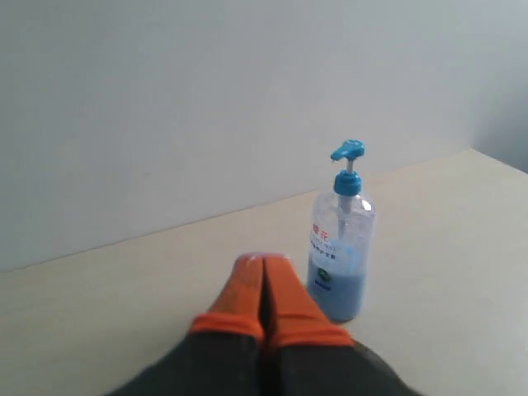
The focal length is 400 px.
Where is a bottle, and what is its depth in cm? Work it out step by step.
Location: (343, 214)
Opposite edges: (312, 227), (372, 233)
Apparent span = sqrt((372 - 312)**2 + (233 - 227)**2) = 60 px
Real span ~ 7.7 cm
Depth = focal length * real span / apparent span = 400 * 7.7 / 60 = 51.3 cm
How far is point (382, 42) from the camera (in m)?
0.779
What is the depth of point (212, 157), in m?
0.737
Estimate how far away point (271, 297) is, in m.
0.094
